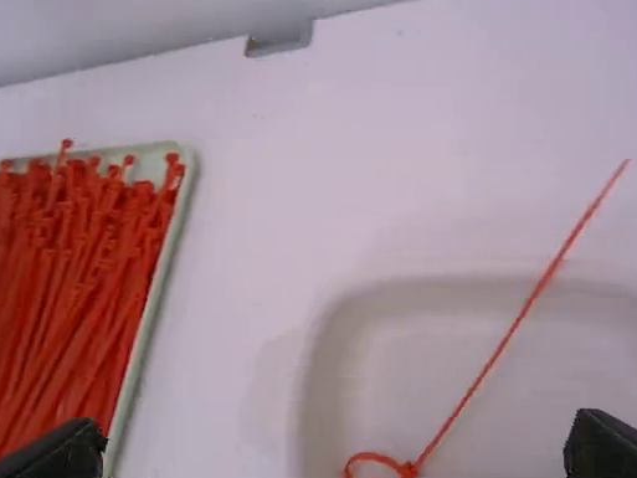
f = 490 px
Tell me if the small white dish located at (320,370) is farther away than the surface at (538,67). No
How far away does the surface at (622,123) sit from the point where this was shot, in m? 0.288
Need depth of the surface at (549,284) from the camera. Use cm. 23.5
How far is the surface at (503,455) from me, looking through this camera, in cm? 22.9
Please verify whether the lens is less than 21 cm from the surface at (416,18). No
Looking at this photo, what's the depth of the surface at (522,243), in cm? 27.7
